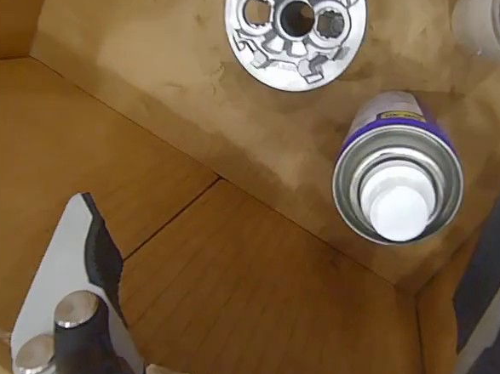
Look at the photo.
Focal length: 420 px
- To set a cup down as far from the white cap @ (398, 195) as possible, which side of the image should it go on, right or left?
- left
- To move the white cap @ (398, 195) farther from the frame's centre, would a right or left pan of the camera help?
- left
